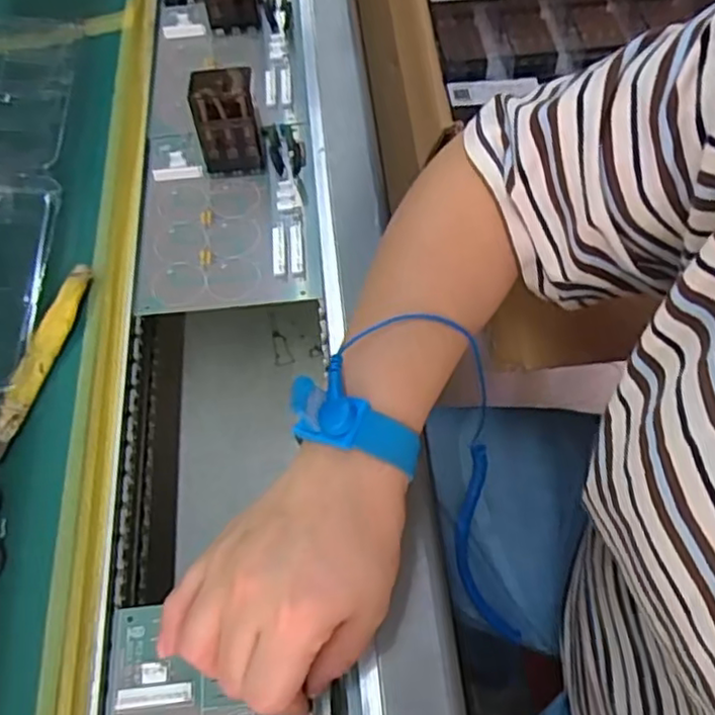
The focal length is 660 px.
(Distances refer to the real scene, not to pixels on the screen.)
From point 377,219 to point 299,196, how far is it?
6.8 centimetres

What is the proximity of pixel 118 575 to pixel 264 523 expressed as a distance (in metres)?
0.127

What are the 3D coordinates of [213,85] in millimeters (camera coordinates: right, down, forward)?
(-97, -182, 460)

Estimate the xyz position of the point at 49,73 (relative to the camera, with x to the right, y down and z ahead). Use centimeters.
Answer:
(-24.1, -22.1, 53.5)

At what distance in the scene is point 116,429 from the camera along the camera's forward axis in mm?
391

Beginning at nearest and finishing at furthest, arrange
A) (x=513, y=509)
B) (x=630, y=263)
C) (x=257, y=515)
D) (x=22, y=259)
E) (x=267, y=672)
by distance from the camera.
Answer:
(x=267, y=672) < (x=257, y=515) < (x=630, y=263) < (x=22, y=259) < (x=513, y=509)

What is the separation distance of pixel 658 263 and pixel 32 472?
34.8 cm

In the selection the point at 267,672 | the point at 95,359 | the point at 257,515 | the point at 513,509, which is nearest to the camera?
the point at 267,672

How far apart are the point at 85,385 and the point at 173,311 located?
3.02 inches

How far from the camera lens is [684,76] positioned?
10.56 inches

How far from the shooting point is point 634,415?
0.292 m

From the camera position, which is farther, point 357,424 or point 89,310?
point 89,310

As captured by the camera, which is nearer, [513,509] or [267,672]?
[267,672]

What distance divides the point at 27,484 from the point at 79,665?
0.105m

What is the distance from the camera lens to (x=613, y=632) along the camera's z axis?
0.336 m

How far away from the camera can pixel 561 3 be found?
0.709 m

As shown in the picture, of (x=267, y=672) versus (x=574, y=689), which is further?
(x=574, y=689)

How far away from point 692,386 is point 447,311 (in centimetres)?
11.6

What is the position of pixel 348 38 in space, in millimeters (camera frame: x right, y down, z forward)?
(-7, -256, 554)

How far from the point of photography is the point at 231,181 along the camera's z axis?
1.602 ft

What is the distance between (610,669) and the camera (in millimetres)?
334

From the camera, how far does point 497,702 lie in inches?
27.17

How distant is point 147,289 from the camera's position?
0.451 meters
